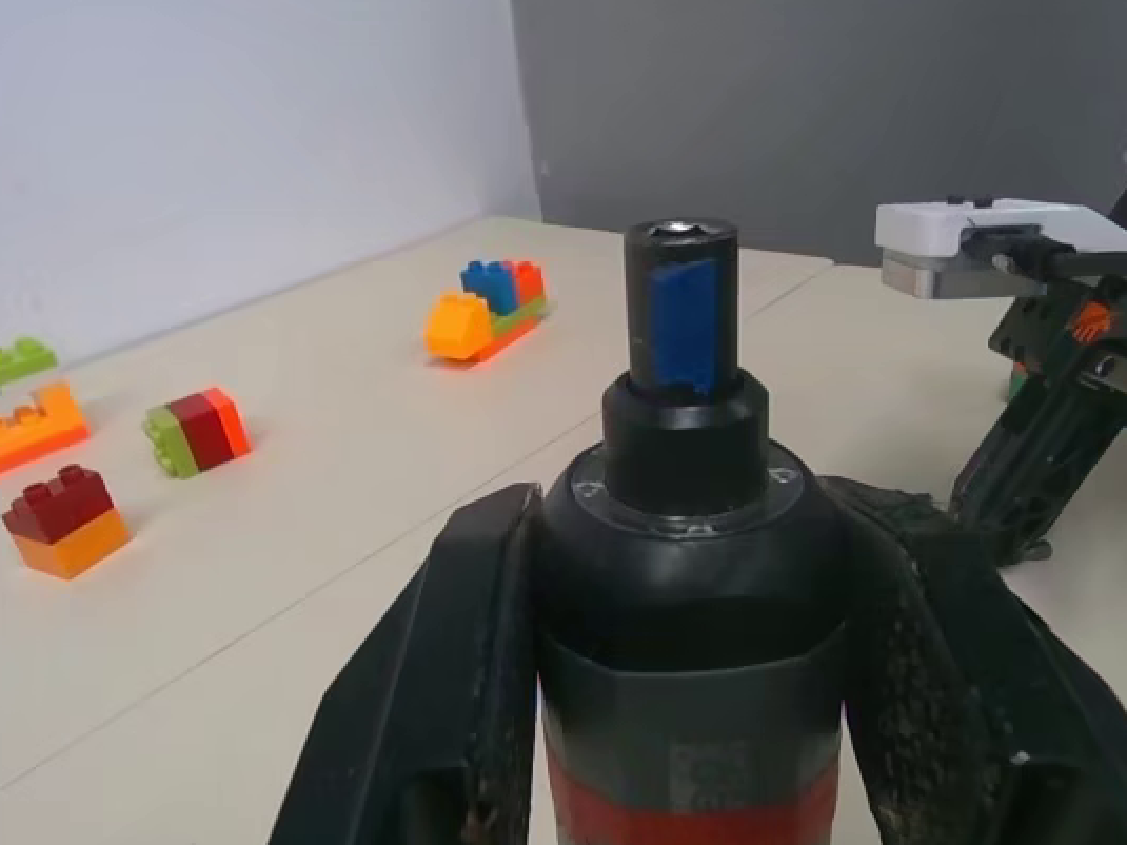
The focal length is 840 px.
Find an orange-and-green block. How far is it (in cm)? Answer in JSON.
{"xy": [498, 308], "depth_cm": 53.4}
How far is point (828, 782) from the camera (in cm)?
8.8
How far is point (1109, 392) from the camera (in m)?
0.24
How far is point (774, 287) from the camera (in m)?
0.58
